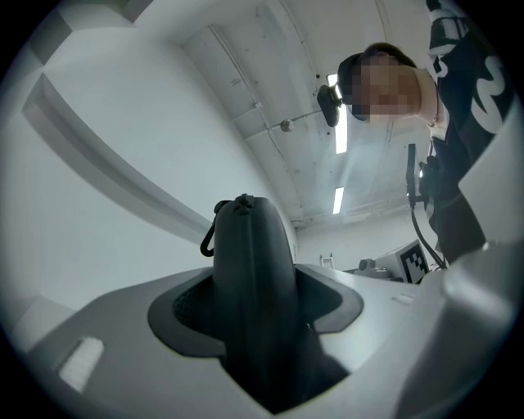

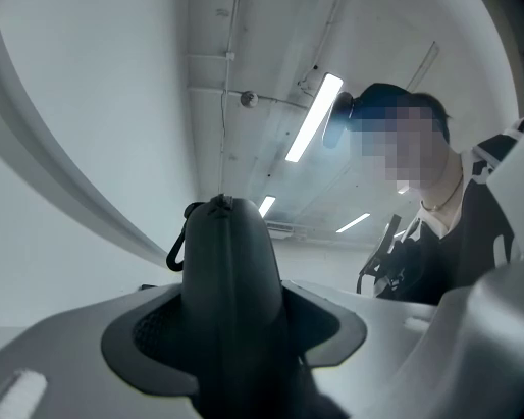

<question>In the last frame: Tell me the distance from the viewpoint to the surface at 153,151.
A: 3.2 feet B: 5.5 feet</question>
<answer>A</answer>
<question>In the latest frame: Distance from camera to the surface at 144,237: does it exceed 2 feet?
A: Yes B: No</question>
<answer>A</answer>
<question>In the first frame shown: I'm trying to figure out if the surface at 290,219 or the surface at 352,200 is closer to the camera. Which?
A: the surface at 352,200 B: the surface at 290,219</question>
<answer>A</answer>
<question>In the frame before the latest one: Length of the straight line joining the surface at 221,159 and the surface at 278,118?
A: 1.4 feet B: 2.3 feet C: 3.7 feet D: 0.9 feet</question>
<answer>C</answer>
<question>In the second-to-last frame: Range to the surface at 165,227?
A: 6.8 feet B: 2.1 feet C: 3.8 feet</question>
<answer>B</answer>
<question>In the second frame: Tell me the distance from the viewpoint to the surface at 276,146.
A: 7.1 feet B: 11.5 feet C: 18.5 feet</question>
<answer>A</answer>
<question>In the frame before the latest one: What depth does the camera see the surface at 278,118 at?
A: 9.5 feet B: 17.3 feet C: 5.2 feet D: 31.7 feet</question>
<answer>C</answer>
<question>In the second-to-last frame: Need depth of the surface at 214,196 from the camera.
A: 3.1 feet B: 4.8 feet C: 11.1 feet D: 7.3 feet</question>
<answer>A</answer>
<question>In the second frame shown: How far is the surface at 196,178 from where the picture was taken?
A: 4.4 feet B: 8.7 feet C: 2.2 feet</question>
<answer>B</answer>
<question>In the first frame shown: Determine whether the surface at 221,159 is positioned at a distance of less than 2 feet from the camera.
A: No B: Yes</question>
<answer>A</answer>
